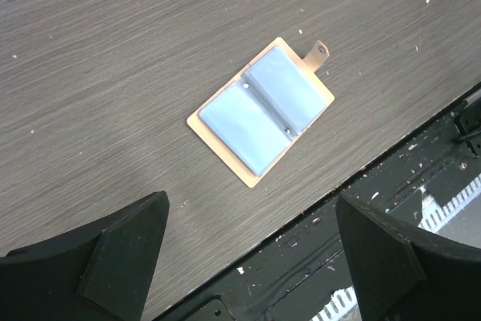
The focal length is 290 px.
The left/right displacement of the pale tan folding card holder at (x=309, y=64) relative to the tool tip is 6.9 centimeters to the right.
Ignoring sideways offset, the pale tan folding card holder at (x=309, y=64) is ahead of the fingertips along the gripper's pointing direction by 24.1 centimeters.
